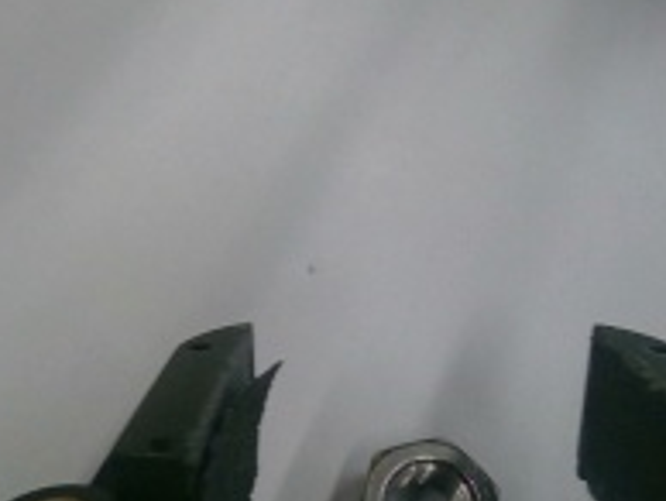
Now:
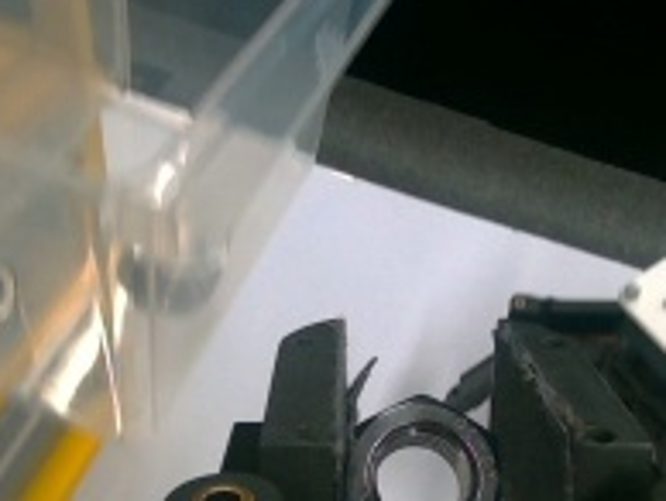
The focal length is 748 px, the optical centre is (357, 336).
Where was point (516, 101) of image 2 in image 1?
out of view
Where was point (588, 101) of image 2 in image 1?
out of view
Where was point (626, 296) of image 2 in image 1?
out of view
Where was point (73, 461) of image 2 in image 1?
out of view
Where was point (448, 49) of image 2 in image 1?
out of view
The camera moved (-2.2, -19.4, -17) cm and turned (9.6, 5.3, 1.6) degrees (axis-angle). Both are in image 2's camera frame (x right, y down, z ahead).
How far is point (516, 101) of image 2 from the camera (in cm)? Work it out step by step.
Match in image 1: out of view, so can't triangulate
Depth ≈ 146.4 cm
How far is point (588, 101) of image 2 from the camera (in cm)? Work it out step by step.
Match in image 1: out of view, so can't triangulate
Depth ≈ 141.7 cm
